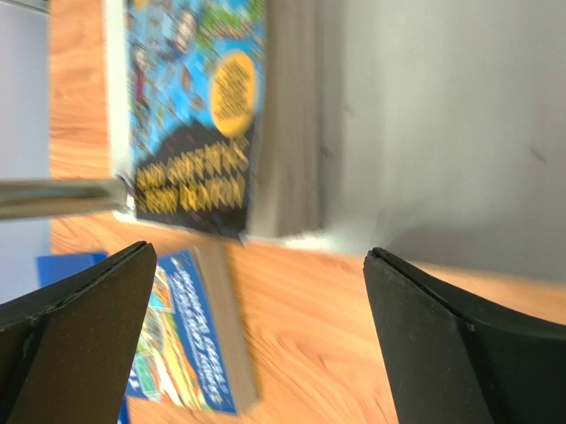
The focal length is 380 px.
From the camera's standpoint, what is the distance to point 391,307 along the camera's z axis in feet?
0.392

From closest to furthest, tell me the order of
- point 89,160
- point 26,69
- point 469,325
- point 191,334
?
point 469,325, point 191,334, point 89,160, point 26,69

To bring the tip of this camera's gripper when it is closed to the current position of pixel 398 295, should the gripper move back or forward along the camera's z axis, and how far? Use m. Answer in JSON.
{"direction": "back", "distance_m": 0.036}

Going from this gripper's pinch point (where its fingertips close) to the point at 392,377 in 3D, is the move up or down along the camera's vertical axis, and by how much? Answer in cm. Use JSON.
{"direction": "down", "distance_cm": 3.5}

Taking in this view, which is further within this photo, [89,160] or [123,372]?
[89,160]

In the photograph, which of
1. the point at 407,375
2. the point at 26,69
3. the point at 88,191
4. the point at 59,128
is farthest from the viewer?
the point at 26,69

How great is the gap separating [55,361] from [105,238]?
1.272ft

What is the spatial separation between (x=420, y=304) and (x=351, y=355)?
0.524 ft

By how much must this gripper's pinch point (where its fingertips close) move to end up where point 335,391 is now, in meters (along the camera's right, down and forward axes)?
(0.045, 0.101, 0.103)

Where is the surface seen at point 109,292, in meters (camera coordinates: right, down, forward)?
(-0.050, 0.023, 0.106)

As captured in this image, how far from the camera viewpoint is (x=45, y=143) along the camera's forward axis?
0.574m

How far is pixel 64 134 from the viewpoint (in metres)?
0.478

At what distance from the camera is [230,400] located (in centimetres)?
28.1

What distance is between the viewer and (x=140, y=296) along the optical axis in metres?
0.134

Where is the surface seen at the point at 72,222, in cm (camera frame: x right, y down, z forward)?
(-27.9, 1.4, 48.6)

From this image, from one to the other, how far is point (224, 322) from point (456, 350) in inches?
9.06

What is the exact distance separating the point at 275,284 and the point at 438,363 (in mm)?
193

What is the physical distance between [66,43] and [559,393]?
557 mm

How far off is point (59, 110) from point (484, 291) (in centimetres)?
52.1

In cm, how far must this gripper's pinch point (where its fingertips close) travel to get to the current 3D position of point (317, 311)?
12.2

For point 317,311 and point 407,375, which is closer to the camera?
point 407,375

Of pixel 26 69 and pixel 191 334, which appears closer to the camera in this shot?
pixel 191 334

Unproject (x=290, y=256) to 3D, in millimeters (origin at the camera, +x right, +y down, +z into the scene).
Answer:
(5, 31, 265)

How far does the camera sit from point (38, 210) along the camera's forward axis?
0.217 metres

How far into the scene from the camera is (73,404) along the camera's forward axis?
0.087 m

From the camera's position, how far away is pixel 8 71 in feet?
1.694

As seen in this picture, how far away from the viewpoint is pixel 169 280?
307 mm
